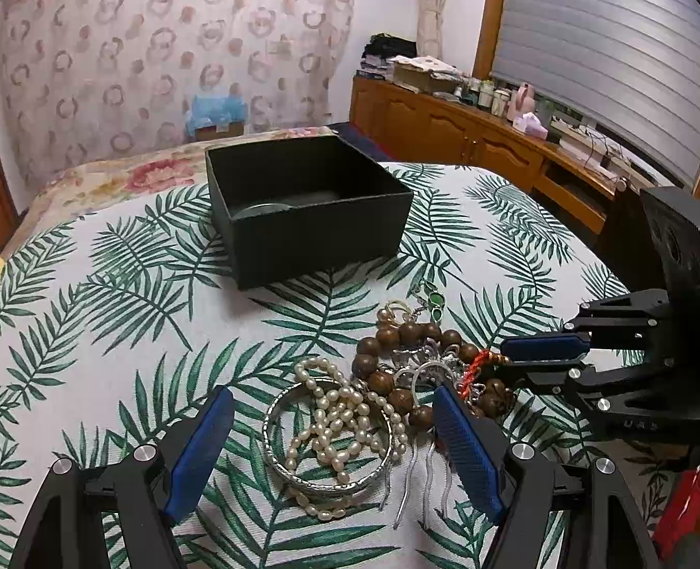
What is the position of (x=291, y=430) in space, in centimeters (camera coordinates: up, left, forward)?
(-7.1, 2.8, 14.0)

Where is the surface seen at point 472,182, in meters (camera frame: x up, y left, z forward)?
(0.146, -0.173, 0.406)

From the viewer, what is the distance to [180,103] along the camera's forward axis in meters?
1.521

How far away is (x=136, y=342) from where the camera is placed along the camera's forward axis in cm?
15.9

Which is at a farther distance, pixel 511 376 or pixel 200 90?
pixel 200 90

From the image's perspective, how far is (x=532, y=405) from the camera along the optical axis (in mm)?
165

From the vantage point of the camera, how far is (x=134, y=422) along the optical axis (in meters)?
0.124

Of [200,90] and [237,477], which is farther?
[200,90]

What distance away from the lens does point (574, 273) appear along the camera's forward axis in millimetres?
288

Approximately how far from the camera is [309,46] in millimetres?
1639

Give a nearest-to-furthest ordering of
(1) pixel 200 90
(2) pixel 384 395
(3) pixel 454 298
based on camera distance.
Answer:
1. (2) pixel 384 395
2. (3) pixel 454 298
3. (1) pixel 200 90

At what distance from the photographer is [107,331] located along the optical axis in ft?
0.524

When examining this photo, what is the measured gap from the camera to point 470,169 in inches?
17.48

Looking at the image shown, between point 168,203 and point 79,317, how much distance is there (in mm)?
149

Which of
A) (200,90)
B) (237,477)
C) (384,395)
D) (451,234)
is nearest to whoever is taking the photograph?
(237,477)

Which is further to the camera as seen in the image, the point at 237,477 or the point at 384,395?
the point at 384,395

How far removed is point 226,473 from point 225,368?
5.9 centimetres

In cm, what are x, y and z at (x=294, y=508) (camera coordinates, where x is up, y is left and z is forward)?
(-9.8, 2.3, 11.2)

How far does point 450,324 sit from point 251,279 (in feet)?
0.444

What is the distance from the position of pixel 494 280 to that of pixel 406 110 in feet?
5.778

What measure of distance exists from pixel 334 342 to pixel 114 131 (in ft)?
6.869

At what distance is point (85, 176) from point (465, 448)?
1411mm

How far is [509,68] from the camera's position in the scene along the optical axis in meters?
1.404
